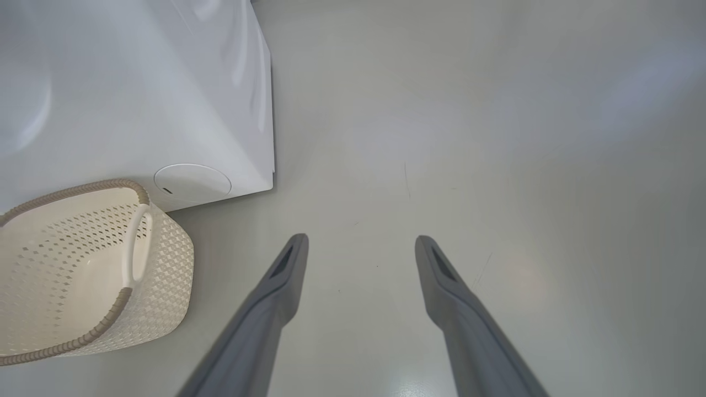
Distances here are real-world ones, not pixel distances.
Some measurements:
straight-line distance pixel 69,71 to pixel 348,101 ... 17.4 in
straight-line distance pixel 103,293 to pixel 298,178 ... 15.4 in
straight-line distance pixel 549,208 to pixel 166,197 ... 23.8 in
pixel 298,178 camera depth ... 19.5 in
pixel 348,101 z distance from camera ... 23.0 in
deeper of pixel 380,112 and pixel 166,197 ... pixel 380,112
